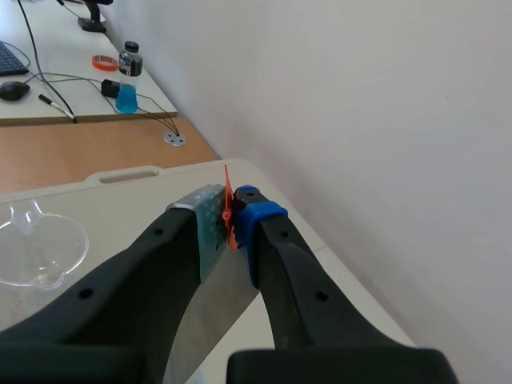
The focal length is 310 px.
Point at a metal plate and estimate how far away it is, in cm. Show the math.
Position in the image: (171, 139)
Opposite edges: (163, 137), (185, 141)
Apparent size = √((185 − 163)² + (141 − 137)²) = 22 px
Real size ≈ 7.1 cm
Depth = focal length × real size / apparent size = 310 × 7.1 / 22 = 100.0 cm
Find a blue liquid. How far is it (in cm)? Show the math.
Position in the image: (126, 104)
Opposite edges: (126, 84), (126, 113)
Apparent size = 113 − 84 = 29 px
Real size ≈ 9.2 cm
Depth = focal length × real size / apparent size = 310 × 9.2 / 29 = 98.3 cm
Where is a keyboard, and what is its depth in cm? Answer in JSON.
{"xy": [17, 68], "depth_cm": 97.0}
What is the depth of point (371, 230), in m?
0.679
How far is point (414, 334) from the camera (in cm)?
65.8
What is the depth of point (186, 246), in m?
0.097
